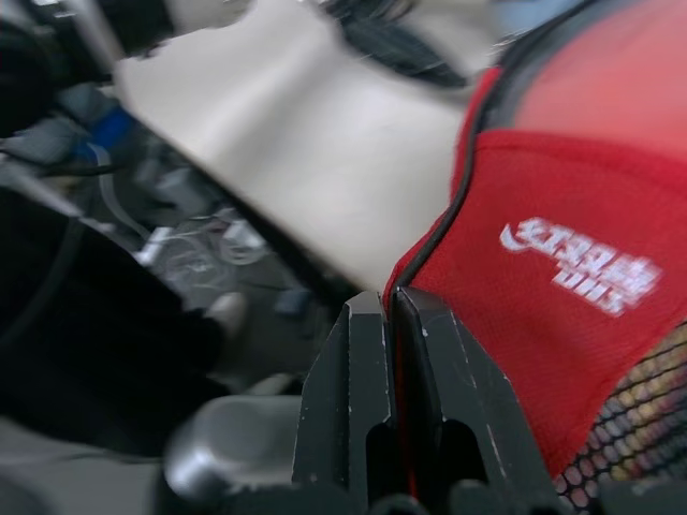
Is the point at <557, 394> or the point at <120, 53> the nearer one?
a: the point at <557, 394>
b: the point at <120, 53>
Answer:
a
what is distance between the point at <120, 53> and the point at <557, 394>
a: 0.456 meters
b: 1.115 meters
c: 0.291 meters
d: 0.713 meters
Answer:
c
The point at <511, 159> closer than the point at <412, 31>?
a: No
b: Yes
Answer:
b
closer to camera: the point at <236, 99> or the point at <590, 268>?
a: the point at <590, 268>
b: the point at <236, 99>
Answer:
a
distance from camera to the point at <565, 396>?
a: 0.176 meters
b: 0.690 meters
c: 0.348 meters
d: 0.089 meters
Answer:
d
